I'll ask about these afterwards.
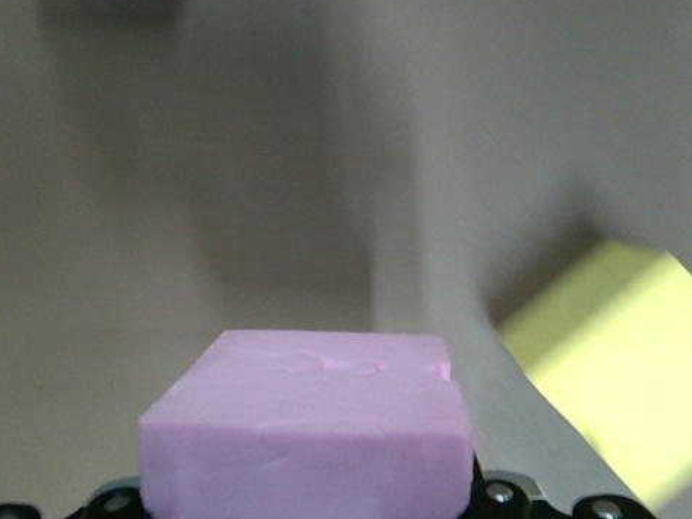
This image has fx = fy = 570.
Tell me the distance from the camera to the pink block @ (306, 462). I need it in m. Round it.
0.10
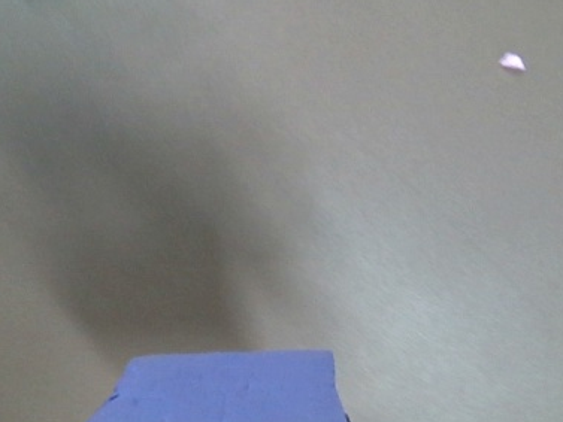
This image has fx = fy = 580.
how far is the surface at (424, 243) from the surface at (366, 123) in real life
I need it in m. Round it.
0.06
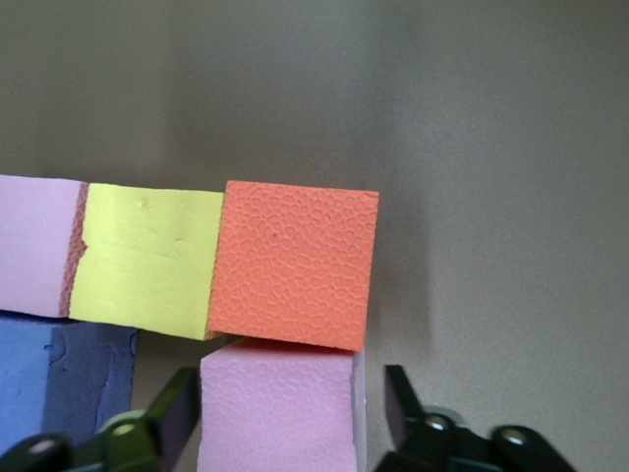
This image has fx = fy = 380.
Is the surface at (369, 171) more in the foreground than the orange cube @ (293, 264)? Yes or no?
no
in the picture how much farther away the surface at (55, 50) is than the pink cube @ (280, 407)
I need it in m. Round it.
0.11
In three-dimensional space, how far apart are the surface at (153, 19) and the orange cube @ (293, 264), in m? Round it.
0.20
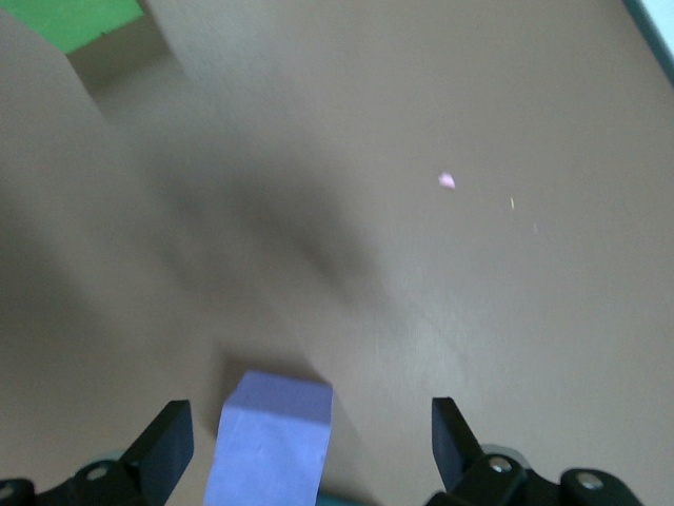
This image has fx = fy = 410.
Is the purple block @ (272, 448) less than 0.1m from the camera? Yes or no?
no
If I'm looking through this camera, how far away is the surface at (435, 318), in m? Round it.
0.27
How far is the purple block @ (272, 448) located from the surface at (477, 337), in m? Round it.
0.15
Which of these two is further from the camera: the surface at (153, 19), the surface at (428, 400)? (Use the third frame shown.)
surface at (153, 19)
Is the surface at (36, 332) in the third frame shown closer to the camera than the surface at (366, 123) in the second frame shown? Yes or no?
yes
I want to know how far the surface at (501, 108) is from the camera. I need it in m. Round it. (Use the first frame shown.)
0.23
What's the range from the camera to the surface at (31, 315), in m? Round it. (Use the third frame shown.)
0.17
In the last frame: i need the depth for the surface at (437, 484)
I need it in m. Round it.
0.28
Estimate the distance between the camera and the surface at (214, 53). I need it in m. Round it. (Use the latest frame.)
0.26
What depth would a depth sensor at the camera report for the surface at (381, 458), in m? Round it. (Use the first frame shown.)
0.10
